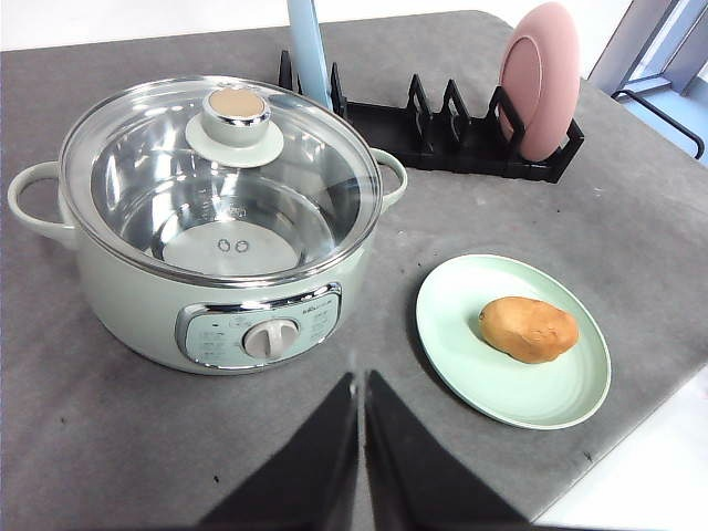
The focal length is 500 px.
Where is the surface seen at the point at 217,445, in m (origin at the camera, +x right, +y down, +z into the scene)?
(-0.118, 0.141, 0.393)

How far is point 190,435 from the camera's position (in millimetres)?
394

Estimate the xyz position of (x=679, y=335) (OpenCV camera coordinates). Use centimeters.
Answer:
(36.2, 8.3, 58.9)

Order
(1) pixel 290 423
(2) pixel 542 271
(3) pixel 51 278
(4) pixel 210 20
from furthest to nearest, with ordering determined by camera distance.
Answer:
1. (4) pixel 210 20
2. (2) pixel 542 271
3. (3) pixel 51 278
4. (1) pixel 290 423

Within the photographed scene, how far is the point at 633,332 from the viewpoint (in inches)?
22.66

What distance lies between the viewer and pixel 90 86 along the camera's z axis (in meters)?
0.651

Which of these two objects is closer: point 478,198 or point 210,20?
point 478,198

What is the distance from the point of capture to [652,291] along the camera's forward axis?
62.9 cm

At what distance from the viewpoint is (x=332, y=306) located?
1.251ft

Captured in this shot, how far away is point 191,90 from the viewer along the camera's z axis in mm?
453

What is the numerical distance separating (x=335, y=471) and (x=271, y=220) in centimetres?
44.8

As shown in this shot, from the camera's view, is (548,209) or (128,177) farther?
(548,209)

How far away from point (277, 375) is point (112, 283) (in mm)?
159

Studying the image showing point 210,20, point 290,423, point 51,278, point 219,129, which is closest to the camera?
point 219,129

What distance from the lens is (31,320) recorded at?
42.9cm

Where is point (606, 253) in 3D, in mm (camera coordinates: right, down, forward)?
(311, -14, 659)

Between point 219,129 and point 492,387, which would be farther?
point 492,387

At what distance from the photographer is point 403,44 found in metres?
0.941

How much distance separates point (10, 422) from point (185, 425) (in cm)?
12.4

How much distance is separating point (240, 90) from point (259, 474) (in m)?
0.339

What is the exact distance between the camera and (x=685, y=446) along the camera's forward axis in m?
0.488

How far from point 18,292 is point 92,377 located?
11.3 centimetres

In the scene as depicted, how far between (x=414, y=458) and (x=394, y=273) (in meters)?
0.472
